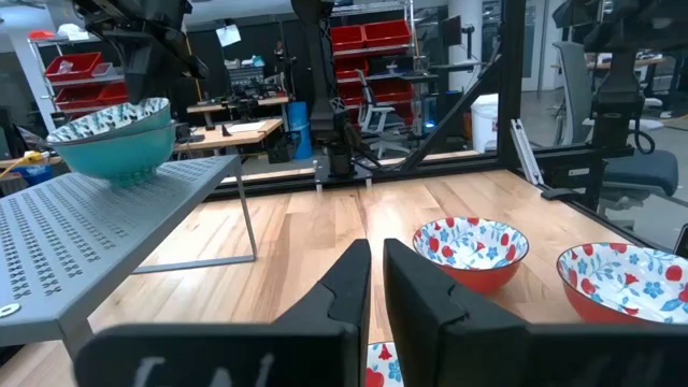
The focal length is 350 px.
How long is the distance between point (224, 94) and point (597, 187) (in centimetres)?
487.3

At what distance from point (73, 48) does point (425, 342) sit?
6.268 metres

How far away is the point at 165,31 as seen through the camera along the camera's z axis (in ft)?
1.332

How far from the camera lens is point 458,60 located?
400.1cm

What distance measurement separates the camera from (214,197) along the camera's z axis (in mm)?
783

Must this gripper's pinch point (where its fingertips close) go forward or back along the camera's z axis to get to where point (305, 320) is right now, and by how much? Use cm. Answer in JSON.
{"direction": "back", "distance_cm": 5.0}

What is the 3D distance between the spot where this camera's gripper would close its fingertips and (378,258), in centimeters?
37.3

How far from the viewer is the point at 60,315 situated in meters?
0.160

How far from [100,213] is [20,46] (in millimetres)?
6256

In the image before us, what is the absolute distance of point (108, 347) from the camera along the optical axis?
34 mm

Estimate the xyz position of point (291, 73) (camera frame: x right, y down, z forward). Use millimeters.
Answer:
(-727, -1640, 4617)

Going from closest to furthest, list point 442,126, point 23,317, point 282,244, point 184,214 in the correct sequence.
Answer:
point 23,317, point 184,214, point 282,244, point 442,126

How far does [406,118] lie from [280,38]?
1.968 meters

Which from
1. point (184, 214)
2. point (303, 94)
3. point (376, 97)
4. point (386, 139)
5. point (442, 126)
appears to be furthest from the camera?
point (303, 94)

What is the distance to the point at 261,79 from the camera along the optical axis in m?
4.625

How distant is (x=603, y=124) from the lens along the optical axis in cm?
73.7

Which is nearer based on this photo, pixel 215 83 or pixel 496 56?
pixel 496 56

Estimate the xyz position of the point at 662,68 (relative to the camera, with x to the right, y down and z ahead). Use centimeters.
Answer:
(368.7, -150.2, 402.0)

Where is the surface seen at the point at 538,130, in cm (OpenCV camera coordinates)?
(203.0, -70.4, 366.5)

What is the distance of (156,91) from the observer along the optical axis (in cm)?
41.8

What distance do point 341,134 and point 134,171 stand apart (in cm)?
44.1

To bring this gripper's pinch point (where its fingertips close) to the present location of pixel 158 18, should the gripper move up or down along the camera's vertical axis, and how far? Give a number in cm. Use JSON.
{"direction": "up", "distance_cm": 22.1}

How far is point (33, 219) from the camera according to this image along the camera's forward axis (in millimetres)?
293

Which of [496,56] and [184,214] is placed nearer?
[184,214]

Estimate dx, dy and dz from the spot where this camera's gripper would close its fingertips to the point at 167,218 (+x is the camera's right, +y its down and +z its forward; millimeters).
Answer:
(-148, -2, 156)

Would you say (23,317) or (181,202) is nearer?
(23,317)

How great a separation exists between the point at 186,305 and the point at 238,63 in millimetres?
4775
